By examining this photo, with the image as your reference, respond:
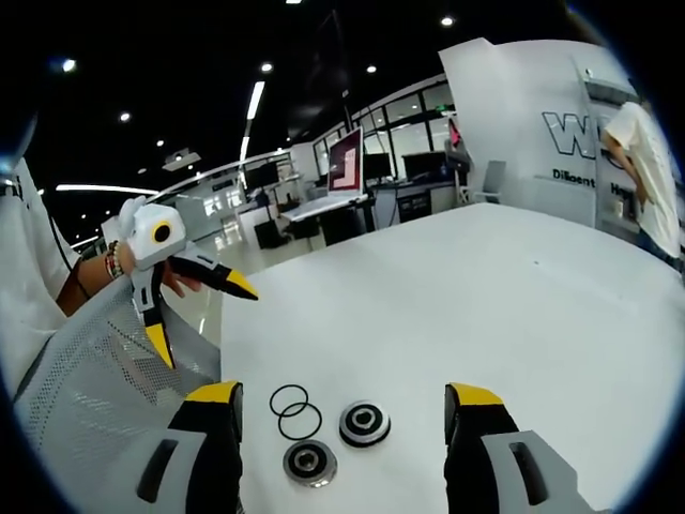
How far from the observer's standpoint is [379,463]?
0.437 feet

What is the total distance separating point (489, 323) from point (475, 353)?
6.1 centimetres

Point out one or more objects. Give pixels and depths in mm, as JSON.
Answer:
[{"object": "wheels", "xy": [364, 423], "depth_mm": 156}]

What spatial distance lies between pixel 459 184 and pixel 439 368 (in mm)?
2468

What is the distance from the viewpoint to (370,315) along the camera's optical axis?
1.067ft

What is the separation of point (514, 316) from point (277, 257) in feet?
10.720

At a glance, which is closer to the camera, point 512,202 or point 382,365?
point 382,365

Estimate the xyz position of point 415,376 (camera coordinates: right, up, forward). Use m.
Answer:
(0.074, -0.105, 0.210)

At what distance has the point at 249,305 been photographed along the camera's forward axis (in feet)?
1.368

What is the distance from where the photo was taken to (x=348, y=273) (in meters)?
0.470

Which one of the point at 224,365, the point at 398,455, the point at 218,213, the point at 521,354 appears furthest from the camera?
the point at 218,213

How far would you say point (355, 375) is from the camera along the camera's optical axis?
229 millimetres

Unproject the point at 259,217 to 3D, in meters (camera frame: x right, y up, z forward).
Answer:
(-1.501, 1.010, 3.715)

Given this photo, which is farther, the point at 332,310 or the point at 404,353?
the point at 332,310

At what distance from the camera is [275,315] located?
371 millimetres

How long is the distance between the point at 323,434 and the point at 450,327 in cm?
19.9

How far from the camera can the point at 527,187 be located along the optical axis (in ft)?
4.569

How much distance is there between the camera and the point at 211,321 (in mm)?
1929
